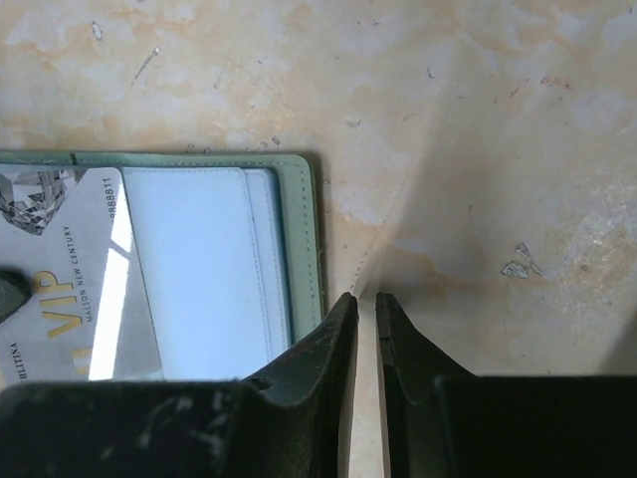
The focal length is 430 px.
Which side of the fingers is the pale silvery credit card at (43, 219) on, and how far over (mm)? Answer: Estimate: 120 millimetres left.
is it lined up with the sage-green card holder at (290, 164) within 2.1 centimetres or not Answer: nope
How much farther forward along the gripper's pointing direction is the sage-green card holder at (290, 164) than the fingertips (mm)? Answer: 34 millimetres ahead.
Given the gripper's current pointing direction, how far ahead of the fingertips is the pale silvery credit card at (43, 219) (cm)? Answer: Estimated 2.7 centimetres.
